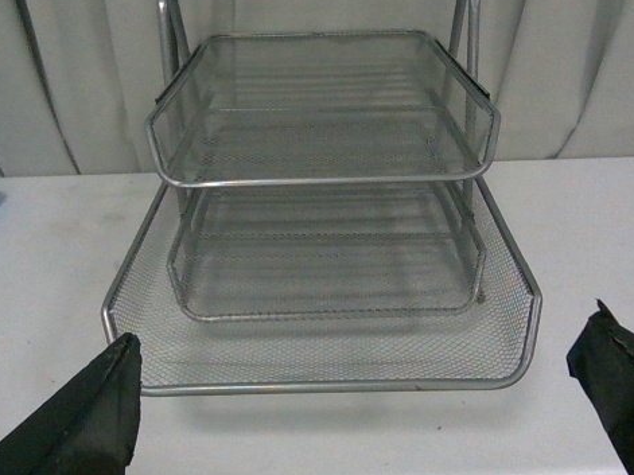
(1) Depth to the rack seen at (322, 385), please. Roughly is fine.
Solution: 0.31 metres
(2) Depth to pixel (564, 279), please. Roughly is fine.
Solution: 0.54 metres
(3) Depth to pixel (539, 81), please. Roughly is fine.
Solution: 0.67 metres
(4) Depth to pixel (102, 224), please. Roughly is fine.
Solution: 0.63 metres
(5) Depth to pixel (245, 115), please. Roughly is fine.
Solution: 0.66 metres
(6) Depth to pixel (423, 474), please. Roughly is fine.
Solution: 0.36 metres
